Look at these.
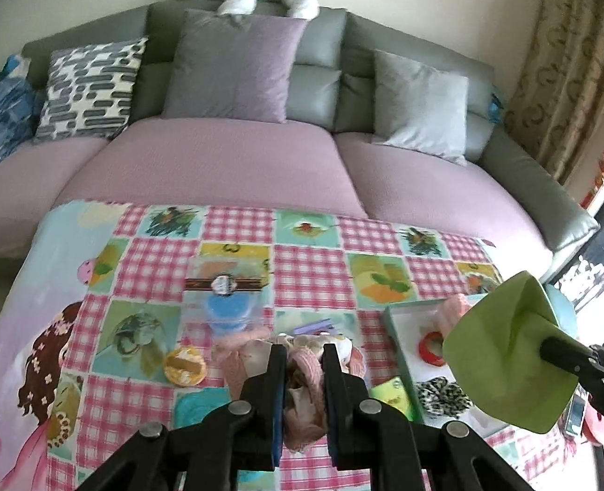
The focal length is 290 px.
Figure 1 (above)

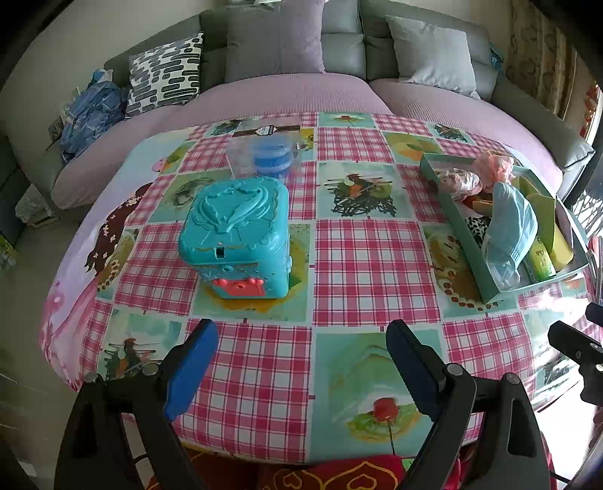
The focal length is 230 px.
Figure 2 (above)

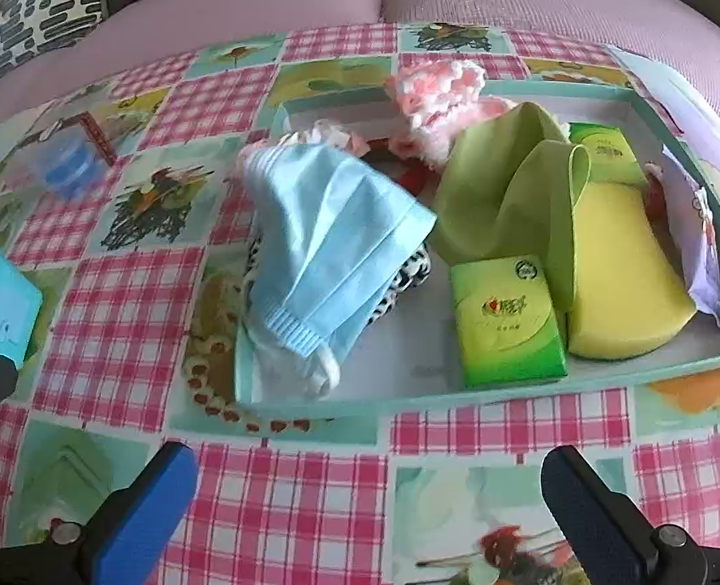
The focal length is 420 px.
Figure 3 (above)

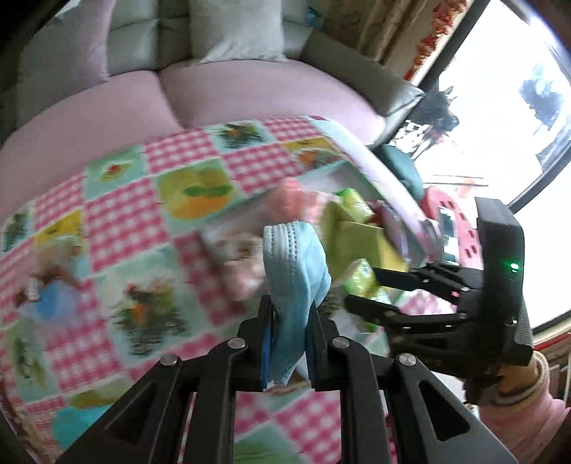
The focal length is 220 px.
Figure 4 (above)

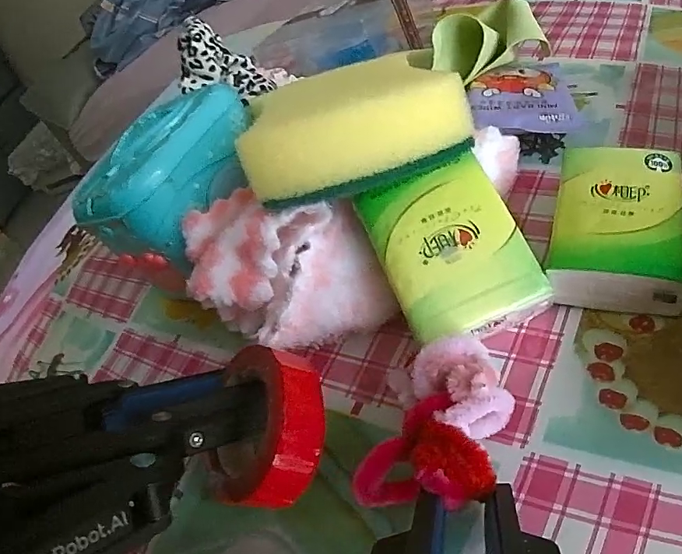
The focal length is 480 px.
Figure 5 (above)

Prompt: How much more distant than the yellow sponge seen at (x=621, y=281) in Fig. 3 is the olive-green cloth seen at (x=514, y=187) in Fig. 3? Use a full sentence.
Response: The extra depth of the olive-green cloth seen at (x=514, y=187) in Fig. 3 over the yellow sponge seen at (x=621, y=281) in Fig. 3 is 4.1 cm.

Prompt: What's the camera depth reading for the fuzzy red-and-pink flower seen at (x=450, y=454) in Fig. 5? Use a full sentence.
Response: Relative to the camera, the fuzzy red-and-pink flower seen at (x=450, y=454) in Fig. 5 sits at a depth of 10.9 cm.

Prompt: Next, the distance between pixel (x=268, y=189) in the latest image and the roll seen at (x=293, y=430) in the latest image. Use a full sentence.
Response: distance from pixel (x=268, y=189) in the latest image to the roll seen at (x=293, y=430) in the latest image is roughly 7.8 cm

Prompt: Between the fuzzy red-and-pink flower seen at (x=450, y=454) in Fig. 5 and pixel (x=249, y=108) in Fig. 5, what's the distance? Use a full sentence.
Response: Taking depth into account, the fuzzy red-and-pink flower seen at (x=450, y=454) in Fig. 5 and pixel (x=249, y=108) in Fig. 5 are 17.7 cm apart.

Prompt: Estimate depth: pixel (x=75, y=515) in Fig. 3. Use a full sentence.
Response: Measured from the camera, pixel (x=75, y=515) in Fig. 3 is 17.0 cm away.

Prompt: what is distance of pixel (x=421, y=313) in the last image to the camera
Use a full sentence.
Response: Pixel (x=421, y=313) in the last image has a depth from the camera of 14.8 cm.

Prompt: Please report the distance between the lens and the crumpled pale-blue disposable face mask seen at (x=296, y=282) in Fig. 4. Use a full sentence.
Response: As far as I can tell, the crumpled pale-blue disposable face mask seen at (x=296, y=282) in Fig. 4 is 8.6 cm from the camera.

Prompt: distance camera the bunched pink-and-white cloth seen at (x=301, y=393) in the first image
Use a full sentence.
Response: Looking through the camera, the bunched pink-and-white cloth seen at (x=301, y=393) in the first image is about 9.4 cm away.

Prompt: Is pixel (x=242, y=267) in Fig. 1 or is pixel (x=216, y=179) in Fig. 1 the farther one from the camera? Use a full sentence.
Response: Out of pixel (x=242, y=267) in Fig. 1 and pixel (x=216, y=179) in Fig. 1, the one further from the camera is pixel (x=216, y=179) in Fig. 1.

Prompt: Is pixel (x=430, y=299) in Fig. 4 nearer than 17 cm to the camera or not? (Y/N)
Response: N

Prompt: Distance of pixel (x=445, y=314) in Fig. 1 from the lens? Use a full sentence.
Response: From where the picture was taken, pixel (x=445, y=314) in Fig. 1 is about 39.0 cm away.

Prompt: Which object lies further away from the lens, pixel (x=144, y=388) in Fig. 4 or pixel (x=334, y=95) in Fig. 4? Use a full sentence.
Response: Of pixel (x=144, y=388) in Fig. 4 and pixel (x=334, y=95) in Fig. 4, the one with the larger depth is pixel (x=334, y=95) in Fig. 4.

